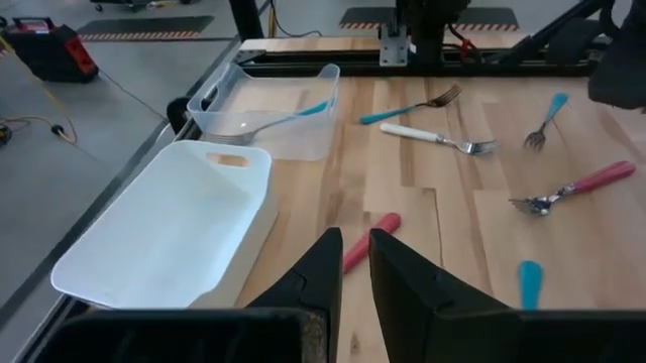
Relative to the white-handled metal fork located at (469, 147), the red handle located at (616, 171) is on the right in the image.
The way the white-handled metal fork located at (469, 147) must go, vertically in the frame, to land at the red-handled fork located at (537, 205) is down.
To line up with the gripper, the red-handled fork located at (537, 205) must be moved to the left in this image.
